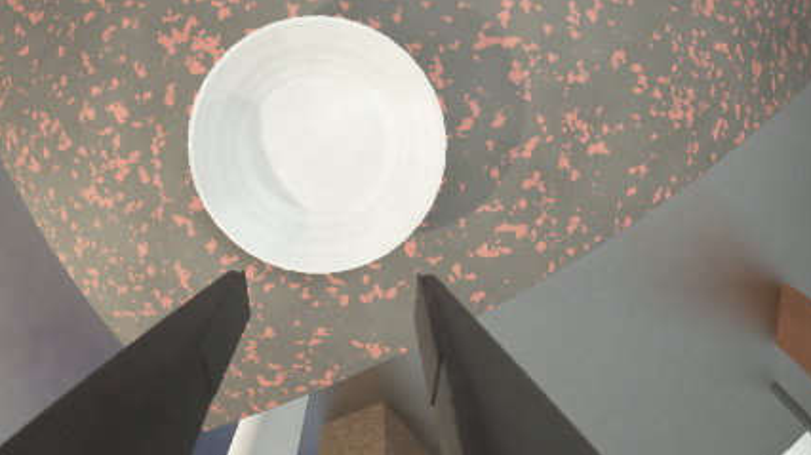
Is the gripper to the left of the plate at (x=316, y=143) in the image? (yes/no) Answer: no
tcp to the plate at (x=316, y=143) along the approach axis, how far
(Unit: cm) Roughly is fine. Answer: 13 centimetres
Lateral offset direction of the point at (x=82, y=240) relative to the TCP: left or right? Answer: left
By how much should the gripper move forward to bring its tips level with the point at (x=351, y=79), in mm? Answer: 129 millimetres
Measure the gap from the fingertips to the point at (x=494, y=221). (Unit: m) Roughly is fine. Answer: 0.16 metres
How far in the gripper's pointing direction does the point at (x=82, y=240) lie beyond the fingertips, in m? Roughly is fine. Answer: 0.14 metres
